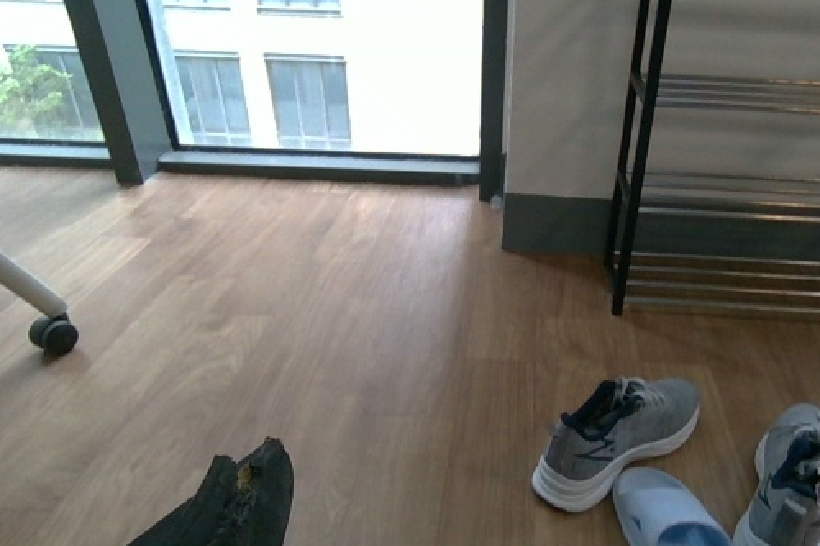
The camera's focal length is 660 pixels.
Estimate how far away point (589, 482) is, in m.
0.709
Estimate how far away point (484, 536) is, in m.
0.707
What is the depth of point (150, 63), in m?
1.614
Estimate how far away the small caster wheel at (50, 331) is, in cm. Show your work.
True span ≈ 6.0 cm
Edges: (39, 320), (69, 350)
Apparent span = √((69 − 39)² + (350 − 320)²) = 42 px
Distance from the camera = focal length × true span / apparent span = 660 × 6.0 / 42 = 94.3 cm
